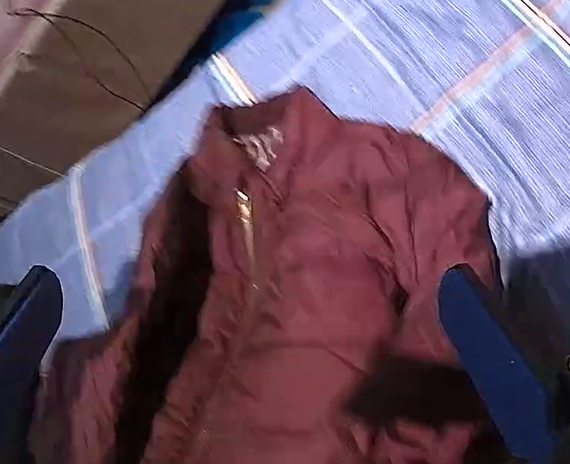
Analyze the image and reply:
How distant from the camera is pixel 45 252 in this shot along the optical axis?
646 mm

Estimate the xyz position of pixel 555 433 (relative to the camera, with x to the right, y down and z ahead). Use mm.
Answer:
(52, 42, 73)

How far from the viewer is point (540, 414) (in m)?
0.080

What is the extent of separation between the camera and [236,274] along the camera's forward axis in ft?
1.456

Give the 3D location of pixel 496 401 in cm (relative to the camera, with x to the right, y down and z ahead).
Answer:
(5.0, 4.3, 9.9)

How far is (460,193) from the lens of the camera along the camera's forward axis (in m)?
0.346

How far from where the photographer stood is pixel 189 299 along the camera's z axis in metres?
0.447

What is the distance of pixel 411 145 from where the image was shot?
388 millimetres

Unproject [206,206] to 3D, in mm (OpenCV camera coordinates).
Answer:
(-79, -25, 464)

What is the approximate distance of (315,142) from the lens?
42.4 cm

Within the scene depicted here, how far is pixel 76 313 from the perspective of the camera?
0.574 metres

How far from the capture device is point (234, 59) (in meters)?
0.559
